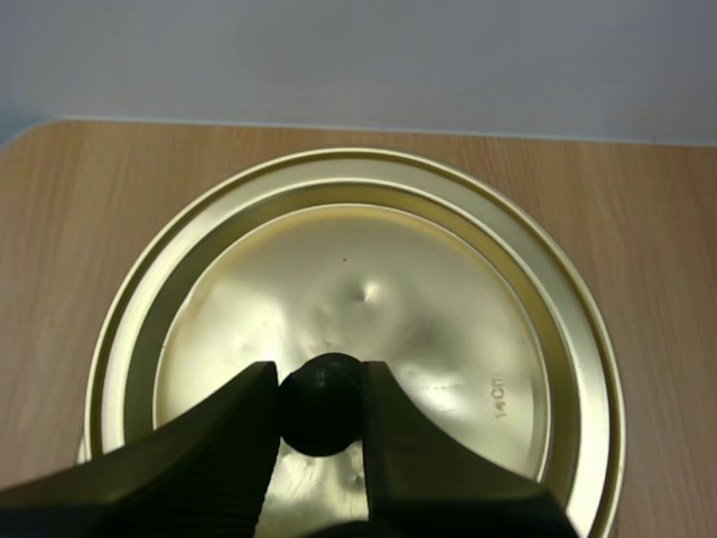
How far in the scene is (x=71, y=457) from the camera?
0.796ft

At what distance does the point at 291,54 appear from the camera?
9.85 inches

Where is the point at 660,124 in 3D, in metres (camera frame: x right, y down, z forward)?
(0.215, -0.105, 0.316)

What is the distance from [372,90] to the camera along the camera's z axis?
27.9 centimetres

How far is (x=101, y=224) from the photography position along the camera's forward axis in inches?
11.14

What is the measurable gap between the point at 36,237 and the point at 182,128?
117mm

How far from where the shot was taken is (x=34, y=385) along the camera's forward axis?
25.2 cm

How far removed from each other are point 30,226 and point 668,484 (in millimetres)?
430

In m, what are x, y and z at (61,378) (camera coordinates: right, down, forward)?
(-0.180, 0.065, 0.254)

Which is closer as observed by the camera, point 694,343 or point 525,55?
point 525,55

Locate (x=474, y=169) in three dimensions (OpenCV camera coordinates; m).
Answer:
(0.077, -0.071, 0.313)

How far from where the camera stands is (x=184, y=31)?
234 millimetres

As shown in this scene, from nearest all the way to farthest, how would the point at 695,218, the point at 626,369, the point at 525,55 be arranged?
the point at 525,55, the point at 626,369, the point at 695,218

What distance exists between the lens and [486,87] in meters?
0.277

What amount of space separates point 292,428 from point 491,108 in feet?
0.841

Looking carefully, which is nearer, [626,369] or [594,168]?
[626,369]

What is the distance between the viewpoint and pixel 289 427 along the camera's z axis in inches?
4.82

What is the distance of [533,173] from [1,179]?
36.5cm

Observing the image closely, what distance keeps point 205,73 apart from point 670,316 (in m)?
0.340

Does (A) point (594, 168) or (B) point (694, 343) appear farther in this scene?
(A) point (594, 168)

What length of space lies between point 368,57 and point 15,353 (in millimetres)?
272

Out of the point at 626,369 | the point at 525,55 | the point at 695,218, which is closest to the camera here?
the point at 525,55

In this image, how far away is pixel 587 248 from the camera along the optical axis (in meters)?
0.301
